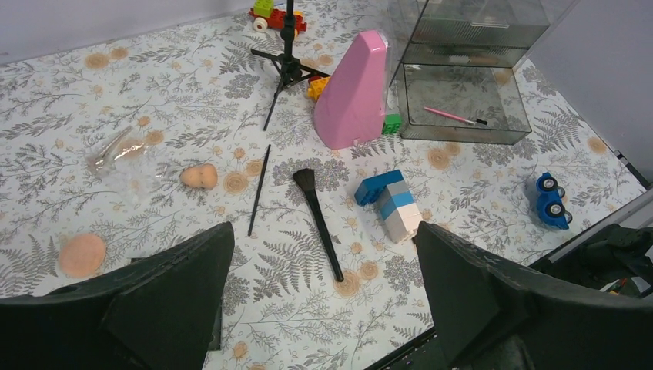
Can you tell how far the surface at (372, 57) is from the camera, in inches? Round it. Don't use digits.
Seventeen inches.

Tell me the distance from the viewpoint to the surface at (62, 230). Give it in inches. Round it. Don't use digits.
Nineteen inches.

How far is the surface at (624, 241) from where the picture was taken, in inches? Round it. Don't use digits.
Nineteen inches.

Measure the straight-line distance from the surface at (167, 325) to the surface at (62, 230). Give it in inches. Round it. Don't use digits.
Twenty inches.

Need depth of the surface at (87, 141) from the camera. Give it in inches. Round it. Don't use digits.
Twenty-one inches.

